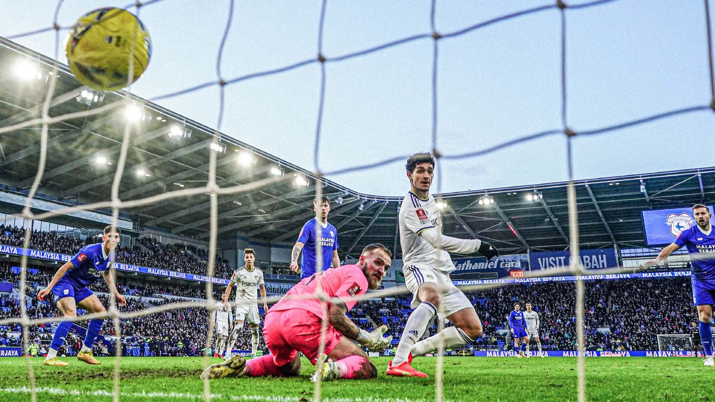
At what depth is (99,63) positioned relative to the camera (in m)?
3.86

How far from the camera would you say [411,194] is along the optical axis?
486cm

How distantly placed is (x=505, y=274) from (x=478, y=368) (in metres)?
28.8

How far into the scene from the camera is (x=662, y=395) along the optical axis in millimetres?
3713

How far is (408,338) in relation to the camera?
15.5ft

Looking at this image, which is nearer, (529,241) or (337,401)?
(337,401)

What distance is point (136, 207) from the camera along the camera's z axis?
30188 mm

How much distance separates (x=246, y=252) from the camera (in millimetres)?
9414

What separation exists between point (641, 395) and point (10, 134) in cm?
2265

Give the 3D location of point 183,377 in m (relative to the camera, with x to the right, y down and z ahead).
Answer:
(-1.60, 1.62, 4.96)

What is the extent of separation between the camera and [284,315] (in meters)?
4.32

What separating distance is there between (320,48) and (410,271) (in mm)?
2303

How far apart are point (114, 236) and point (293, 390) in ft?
11.8

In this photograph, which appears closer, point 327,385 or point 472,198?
point 327,385

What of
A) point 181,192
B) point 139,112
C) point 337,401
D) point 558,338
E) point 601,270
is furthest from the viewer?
point 558,338

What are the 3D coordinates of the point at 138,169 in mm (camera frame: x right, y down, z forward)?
(-9812, -1409, 24203)

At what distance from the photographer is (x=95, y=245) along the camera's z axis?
21.9 ft

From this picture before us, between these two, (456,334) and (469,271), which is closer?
(456,334)

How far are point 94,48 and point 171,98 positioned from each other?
66 cm

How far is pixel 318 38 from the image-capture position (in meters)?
3.66

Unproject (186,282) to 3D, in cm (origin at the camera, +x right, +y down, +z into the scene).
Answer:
(-1030, 490, 3253)

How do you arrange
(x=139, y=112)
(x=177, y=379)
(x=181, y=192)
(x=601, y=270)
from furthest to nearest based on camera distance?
(x=139, y=112) > (x=177, y=379) > (x=181, y=192) > (x=601, y=270)

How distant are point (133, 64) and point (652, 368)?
298 inches
